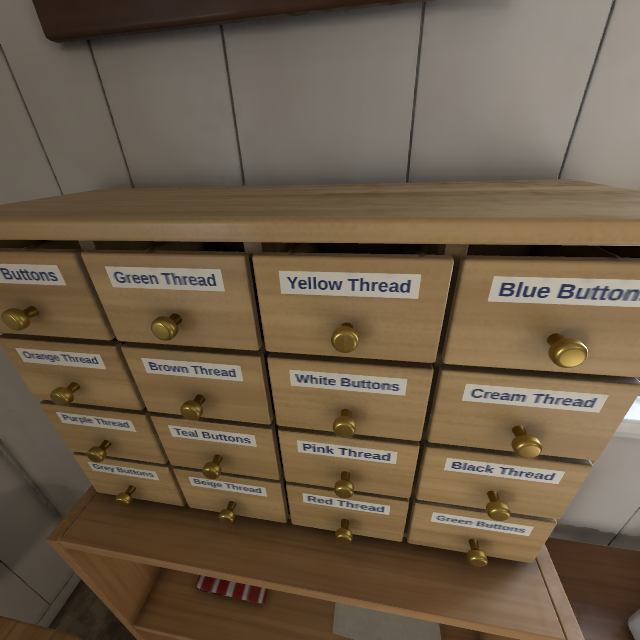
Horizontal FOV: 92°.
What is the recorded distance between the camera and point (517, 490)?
0.324m

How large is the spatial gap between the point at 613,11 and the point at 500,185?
19.7 centimetres

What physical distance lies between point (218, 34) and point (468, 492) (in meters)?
0.620

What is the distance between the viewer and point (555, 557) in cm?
65.3

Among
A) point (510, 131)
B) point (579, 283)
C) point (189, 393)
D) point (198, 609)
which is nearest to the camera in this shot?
point (579, 283)

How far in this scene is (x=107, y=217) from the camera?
257 mm

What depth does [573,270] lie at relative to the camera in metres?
0.208

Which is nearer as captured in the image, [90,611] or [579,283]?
[579,283]

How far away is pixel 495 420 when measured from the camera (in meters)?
0.283

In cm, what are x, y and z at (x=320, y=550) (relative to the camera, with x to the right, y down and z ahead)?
(0.1, 31.6, 41.9)

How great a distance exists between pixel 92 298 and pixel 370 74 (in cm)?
40.4

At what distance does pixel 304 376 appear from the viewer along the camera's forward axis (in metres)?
0.295

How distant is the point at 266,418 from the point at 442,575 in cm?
31.2

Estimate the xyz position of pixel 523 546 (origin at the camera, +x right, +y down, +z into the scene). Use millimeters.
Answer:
(246, 274, 370)

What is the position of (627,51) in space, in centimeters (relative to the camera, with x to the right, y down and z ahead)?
(33.1, -28.9, 32.9)

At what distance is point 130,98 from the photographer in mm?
431

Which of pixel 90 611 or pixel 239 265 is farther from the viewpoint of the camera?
pixel 90 611

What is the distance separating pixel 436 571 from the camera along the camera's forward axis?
394 mm

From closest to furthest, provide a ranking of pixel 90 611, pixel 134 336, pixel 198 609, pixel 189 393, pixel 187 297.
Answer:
pixel 187 297, pixel 134 336, pixel 189 393, pixel 198 609, pixel 90 611

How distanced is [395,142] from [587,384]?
0.348 metres

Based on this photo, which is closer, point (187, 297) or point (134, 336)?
point (187, 297)

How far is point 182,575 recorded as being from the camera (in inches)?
26.21

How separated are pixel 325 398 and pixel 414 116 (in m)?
0.366
